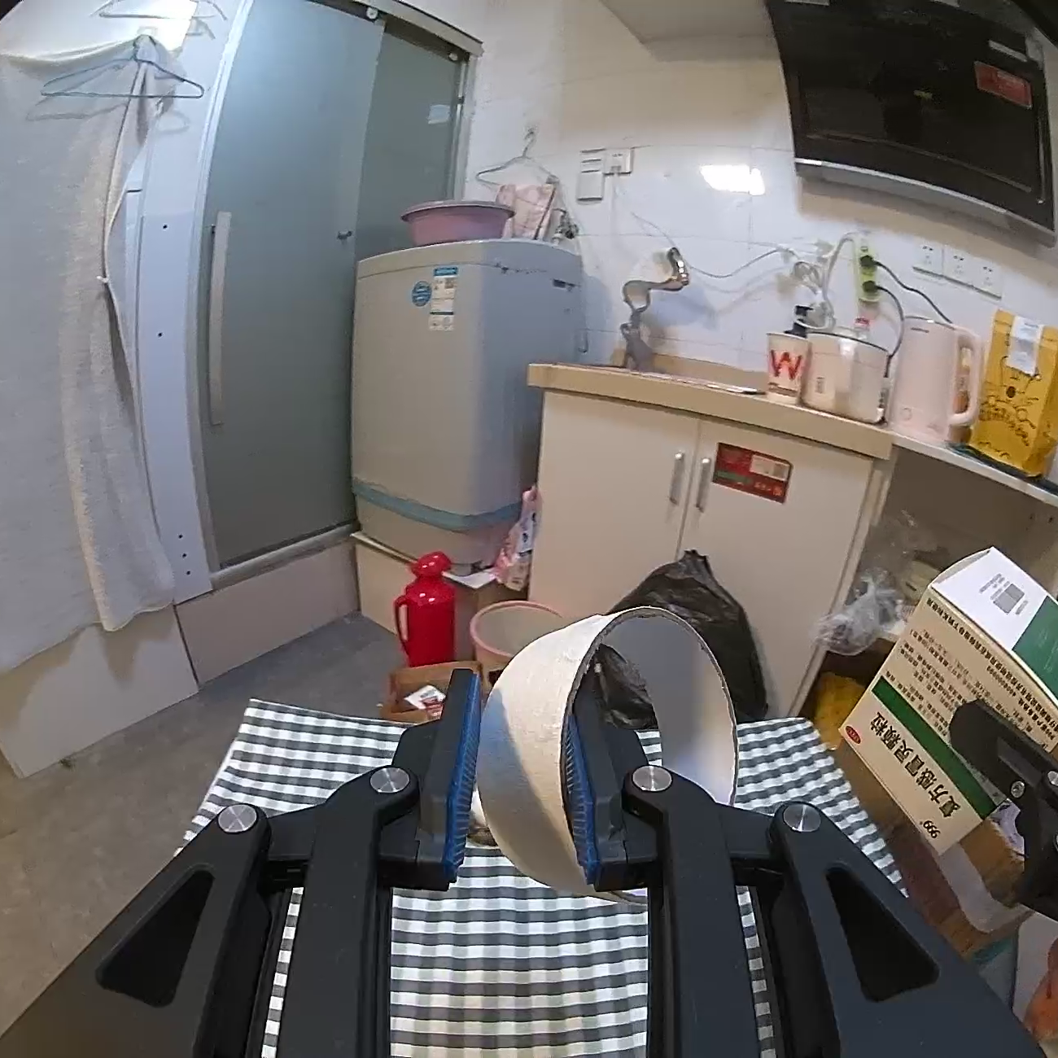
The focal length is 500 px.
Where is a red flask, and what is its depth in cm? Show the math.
Pixel: (423, 611)
Endpoints: (394, 609), (454, 609)
Size in pixels = 454 - 394 = 60 px
Actual size ~ 14.0 cm
Depth = focal length * actual size / size in pixels = 500 * 14.0 / 60 = 116.7 cm
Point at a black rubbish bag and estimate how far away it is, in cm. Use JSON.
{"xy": [686, 585], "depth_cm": 88.1}
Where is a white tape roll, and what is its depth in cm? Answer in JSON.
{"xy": [518, 773], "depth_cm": 10.0}
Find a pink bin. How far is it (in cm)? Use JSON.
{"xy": [433, 222], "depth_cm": 107.1}
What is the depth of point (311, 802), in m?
0.345
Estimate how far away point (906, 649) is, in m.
0.135
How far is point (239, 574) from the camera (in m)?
1.180
